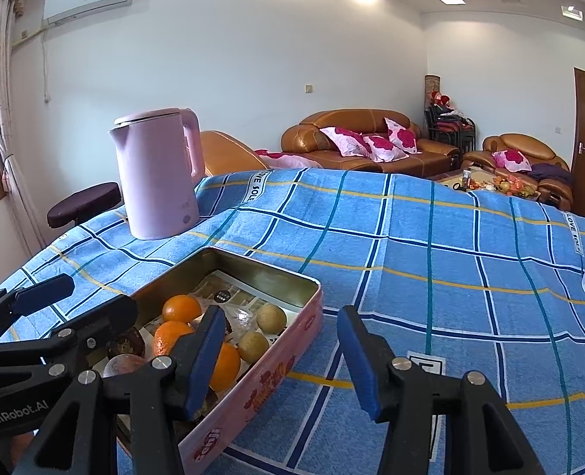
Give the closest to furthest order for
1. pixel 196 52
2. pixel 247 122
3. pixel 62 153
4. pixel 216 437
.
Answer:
1. pixel 216 437
2. pixel 62 153
3. pixel 196 52
4. pixel 247 122

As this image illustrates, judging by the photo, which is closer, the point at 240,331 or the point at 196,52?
the point at 240,331

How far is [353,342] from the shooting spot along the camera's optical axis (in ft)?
0.32

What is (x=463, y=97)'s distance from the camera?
302.8 centimetres

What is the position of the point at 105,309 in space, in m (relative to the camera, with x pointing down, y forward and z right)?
(0.035, 0.104, -0.093)

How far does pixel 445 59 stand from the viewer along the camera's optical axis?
2995 millimetres

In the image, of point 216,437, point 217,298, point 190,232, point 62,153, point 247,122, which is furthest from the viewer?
point 247,122

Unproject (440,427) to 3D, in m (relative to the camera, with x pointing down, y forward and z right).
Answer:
(0.134, 0.131, 0.108)

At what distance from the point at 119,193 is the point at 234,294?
5.650ft

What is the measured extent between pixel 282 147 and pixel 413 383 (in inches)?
102.89

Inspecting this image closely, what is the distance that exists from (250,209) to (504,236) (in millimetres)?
415

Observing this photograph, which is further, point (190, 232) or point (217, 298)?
point (190, 232)

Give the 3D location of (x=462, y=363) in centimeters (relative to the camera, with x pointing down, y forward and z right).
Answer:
(10.7, 17.6, 14.8)

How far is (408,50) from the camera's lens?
299.1 cm

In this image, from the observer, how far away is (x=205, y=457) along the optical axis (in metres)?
0.12

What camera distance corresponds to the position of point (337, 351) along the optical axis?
20.7cm

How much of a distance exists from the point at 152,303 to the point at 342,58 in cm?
321.7

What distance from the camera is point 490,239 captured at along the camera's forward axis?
0.32m

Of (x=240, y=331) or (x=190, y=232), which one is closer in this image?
(x=240, y=331)

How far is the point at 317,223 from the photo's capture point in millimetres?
402

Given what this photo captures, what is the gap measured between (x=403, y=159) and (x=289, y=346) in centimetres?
258.2

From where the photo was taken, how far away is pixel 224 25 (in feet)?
5.82

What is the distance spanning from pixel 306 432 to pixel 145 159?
40.6 cm
